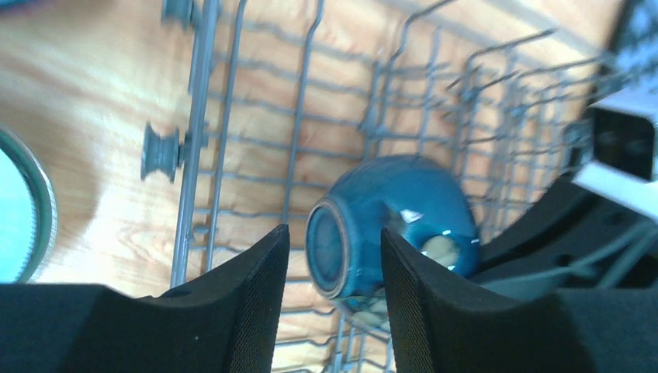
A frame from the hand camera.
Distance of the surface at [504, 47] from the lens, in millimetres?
382 mm

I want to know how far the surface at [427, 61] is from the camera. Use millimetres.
338 mm

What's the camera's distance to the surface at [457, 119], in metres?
0.364 m

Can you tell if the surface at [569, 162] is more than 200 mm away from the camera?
Yes

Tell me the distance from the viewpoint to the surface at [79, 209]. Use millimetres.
221 mm

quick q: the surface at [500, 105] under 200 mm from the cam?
No

